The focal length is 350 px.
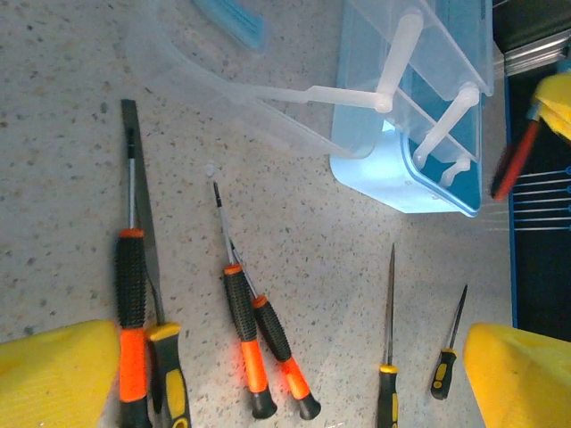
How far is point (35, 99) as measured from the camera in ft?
0.489

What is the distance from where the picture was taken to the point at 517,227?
27.46 inches

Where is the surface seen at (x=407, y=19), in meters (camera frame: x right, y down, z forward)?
(0.045, -0.072, 0.127)

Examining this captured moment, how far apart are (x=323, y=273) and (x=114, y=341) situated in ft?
0.639

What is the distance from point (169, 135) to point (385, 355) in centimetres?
27.2

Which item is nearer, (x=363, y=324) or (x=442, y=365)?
(x=363, y=324)

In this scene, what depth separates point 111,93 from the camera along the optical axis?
171 millimetres

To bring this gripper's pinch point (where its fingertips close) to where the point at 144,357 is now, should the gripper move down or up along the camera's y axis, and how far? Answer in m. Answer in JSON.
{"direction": "down", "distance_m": 0.035}

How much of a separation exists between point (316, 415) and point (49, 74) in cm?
24.9

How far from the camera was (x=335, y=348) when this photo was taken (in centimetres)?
27.5

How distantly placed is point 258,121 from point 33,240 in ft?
0.476

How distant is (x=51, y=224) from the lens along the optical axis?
0.150m

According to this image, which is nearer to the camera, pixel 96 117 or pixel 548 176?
pixel 96 117

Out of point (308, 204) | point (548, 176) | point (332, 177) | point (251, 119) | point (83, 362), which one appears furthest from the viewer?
point (548, 176)

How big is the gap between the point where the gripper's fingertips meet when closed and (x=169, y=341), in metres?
0.102

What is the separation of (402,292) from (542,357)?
299 millimetres

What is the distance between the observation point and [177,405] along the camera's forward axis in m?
0.168

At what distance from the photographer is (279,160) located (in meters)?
0.248

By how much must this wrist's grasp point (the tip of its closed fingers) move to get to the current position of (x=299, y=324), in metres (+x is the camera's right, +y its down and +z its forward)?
(0.009, 0.045, 0.157)

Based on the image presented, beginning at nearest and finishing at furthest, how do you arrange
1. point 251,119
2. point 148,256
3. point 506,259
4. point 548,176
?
point 148,256 → point 251,119 → point 506,259 → point 548,176

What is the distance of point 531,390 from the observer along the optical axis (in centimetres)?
6.9

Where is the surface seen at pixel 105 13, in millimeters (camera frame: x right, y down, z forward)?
(-90, -100, 172)

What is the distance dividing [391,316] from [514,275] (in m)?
0.488

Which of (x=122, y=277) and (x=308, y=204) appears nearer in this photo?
(x=122, y=277)

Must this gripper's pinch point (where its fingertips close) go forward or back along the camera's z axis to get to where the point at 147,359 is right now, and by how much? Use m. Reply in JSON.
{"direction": "forward", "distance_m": 0.076}

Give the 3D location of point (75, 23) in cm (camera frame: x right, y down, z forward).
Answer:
(-9.9, -8.9, 16.2)

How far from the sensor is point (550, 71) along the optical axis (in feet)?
2.311
